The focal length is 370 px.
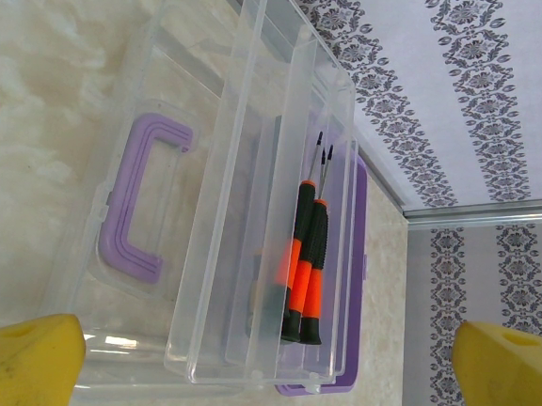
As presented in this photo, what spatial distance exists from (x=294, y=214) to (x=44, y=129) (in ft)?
0.55

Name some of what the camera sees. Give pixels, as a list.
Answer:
- clear shell (253, 143)

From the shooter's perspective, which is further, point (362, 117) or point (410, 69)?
point (362, 117)

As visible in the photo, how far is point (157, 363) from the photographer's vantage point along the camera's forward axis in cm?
27.9

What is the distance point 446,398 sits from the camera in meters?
0.72

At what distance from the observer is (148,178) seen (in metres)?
0.29

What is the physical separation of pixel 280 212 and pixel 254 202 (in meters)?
0.05

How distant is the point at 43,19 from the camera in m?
0.24

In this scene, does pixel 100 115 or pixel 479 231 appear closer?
pixel 100 115

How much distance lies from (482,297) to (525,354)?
2.622 ft

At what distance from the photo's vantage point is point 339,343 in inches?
12.45

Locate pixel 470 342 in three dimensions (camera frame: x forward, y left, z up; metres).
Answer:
(0.088, -0.047, -0.033)

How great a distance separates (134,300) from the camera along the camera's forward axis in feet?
0.88

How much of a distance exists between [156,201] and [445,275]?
0.72m

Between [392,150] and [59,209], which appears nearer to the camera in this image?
[59,209]

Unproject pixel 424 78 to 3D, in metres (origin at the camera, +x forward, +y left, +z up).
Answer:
(0.511, -0.213, 0.172)

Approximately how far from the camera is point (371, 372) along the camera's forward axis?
1.972 feet

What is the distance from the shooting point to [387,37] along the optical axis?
0.46m
